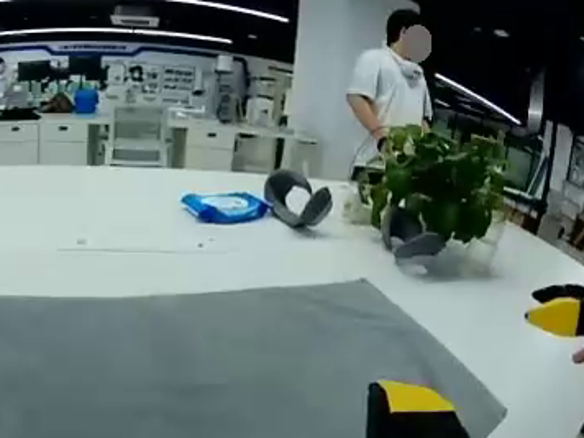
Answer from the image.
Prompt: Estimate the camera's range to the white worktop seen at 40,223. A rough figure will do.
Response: 51 centimetres.

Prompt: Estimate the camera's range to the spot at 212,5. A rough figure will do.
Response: 465 centimetres.

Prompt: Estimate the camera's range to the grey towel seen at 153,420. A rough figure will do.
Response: 23 centimetres.

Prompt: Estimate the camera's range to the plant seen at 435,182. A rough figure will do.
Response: 71 centimetres.

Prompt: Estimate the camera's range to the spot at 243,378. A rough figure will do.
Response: 31 centimetres.

